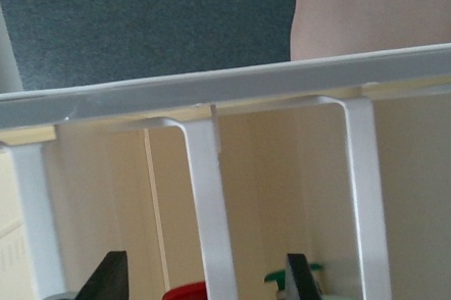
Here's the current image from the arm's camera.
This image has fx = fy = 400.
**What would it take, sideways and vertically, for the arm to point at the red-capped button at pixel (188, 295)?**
15mm left, 43mm down

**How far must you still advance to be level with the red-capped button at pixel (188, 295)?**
around 75mm

